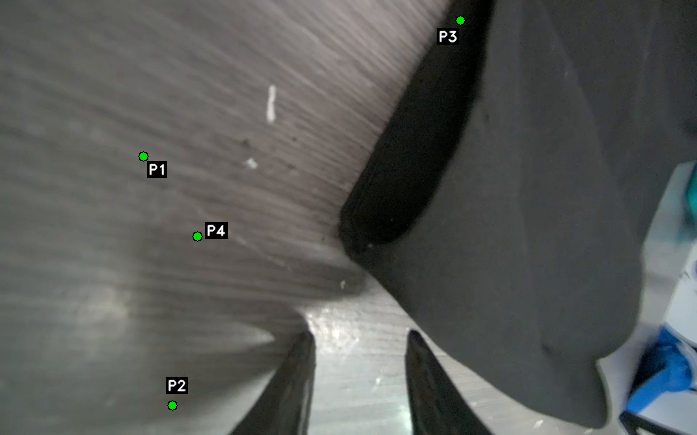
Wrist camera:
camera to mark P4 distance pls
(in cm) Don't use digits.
Seven centimetres
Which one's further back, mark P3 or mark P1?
Mark P3
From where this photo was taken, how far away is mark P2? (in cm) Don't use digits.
Eight centimetres
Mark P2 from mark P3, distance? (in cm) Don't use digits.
Sixteen centimetres
